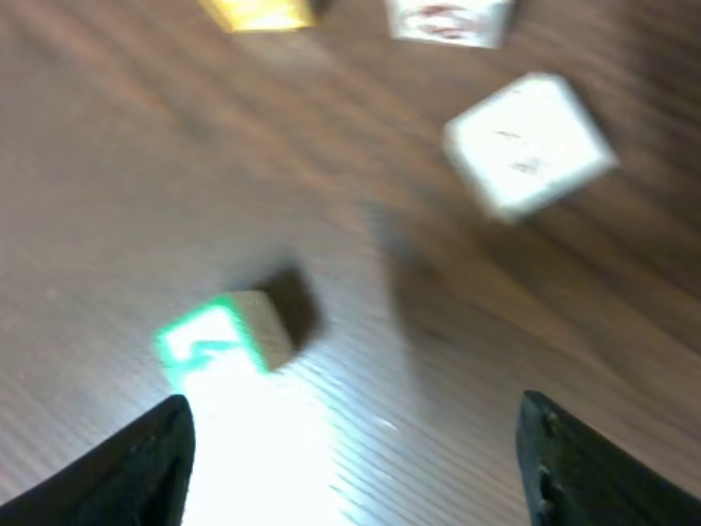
With a tolerance of 0.04 m, is the gripper pointed at the white block at (527,148)?
[A] No
[B] Yes

A

How far in front of the tool tip does the white block at (527,148) sit along the gripper's axis, ignoring sideways offset?
[A] 0.170 m
[B] 0.103 m
[C] 0.062 m
[D] 0.282 m

C

